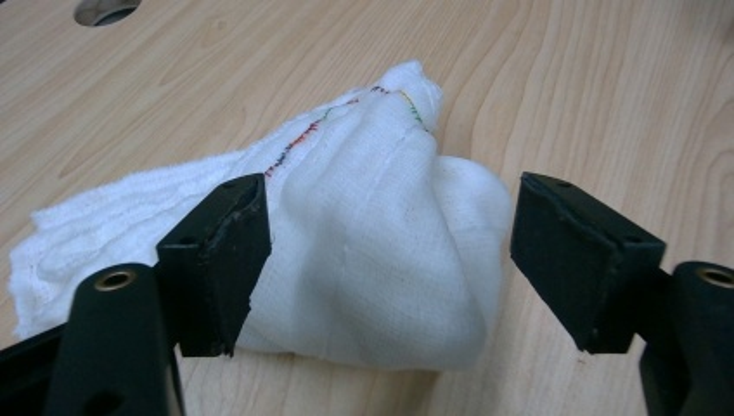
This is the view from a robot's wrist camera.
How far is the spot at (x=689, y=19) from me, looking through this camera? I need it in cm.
22.9
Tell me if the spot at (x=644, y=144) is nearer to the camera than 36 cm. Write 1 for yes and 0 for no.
1
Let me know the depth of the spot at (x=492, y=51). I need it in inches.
8.9
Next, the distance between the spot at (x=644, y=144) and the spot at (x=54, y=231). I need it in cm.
28.9
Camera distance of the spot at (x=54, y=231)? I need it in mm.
176
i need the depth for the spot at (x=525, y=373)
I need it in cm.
13.5
